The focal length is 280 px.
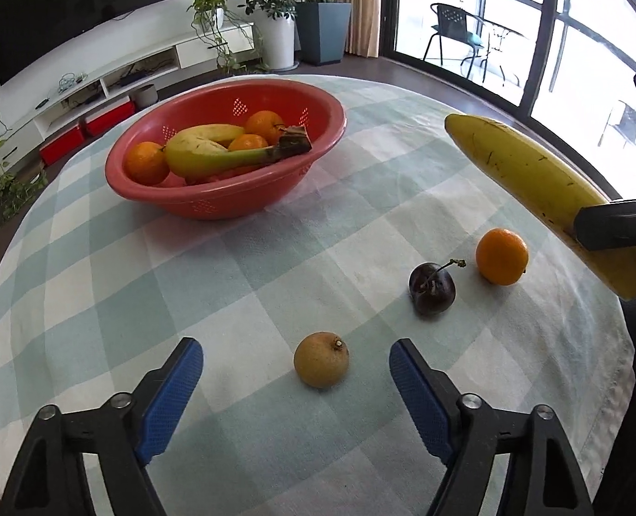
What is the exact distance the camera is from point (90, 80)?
1.042 meters

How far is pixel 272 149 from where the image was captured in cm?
16.3

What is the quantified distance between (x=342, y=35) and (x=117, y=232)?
2347mm

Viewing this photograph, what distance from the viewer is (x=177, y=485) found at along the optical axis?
10.1 centimetres

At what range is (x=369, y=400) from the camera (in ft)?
0.448

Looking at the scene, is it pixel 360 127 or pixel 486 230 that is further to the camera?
pixel 360 127

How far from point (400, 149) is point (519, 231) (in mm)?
143

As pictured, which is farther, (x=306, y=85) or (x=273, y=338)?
(x=306, y=85)

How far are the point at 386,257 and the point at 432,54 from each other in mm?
2892

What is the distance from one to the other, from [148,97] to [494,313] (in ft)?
6.887

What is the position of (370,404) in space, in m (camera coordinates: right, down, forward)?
(0.029, 0.077, 0.135)

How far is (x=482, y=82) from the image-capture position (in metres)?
1.848

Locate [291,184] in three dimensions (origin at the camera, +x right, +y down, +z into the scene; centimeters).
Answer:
(-1.9, -5.4, 20.5)

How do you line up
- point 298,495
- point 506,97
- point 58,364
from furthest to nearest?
point 506,97 > point 58,364 > point 298,495

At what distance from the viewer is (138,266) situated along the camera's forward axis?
184 mm

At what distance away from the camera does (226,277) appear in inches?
7.11

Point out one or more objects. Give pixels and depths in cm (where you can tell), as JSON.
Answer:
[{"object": "stem", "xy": [442, 266]}, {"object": "small round tan-brown fruit", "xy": [322, 359], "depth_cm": 12.9}, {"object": "basket", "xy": [151, 188], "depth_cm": 14.9}]

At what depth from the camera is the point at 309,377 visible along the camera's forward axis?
5.13 inches
